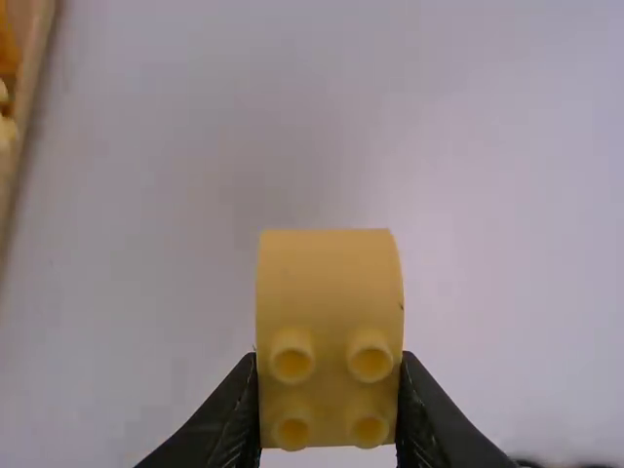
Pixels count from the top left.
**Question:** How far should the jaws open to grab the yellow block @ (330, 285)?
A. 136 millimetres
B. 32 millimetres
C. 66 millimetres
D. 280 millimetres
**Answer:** B.

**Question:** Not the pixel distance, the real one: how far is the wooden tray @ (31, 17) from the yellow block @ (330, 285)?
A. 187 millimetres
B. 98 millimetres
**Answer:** A.

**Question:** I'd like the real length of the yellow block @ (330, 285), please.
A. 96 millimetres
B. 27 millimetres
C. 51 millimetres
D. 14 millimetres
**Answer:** C.

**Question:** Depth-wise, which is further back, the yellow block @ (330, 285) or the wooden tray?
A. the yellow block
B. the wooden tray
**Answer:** B.

